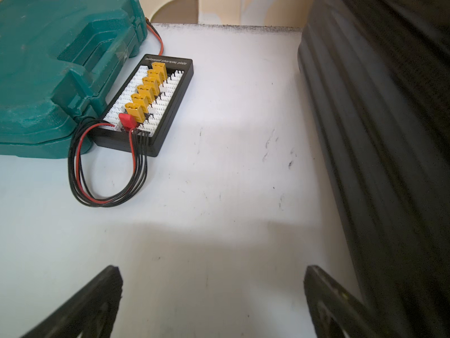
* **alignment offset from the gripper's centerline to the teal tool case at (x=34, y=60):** Left 7 in / up 4 in.
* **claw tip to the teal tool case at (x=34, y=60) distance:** 9 in.
